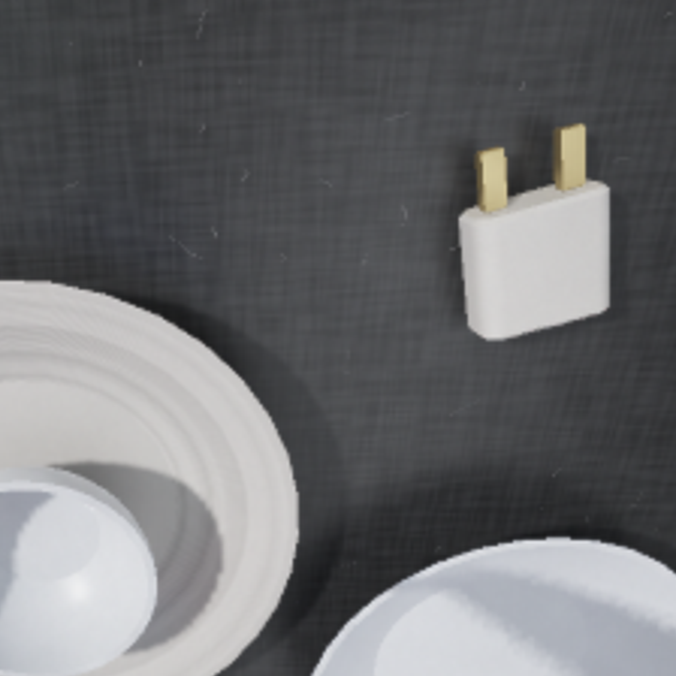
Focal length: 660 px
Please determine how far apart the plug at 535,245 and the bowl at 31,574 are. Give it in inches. Roughly 7.9 in.
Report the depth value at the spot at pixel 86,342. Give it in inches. Roughly 7.6 in.
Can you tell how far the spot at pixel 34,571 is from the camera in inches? Roughly 8.8 in.
